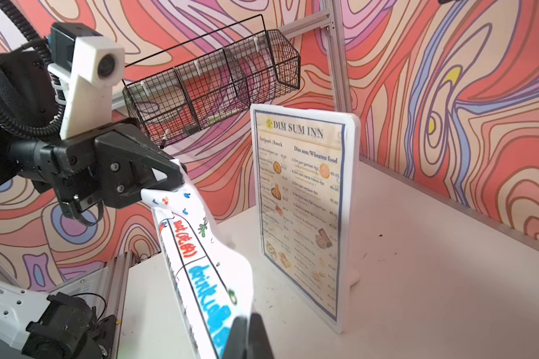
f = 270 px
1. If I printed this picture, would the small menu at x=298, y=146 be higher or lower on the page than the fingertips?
higher
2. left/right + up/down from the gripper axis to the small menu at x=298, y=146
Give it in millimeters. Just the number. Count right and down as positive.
68, 47
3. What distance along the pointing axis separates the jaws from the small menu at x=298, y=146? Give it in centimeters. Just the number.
30.7
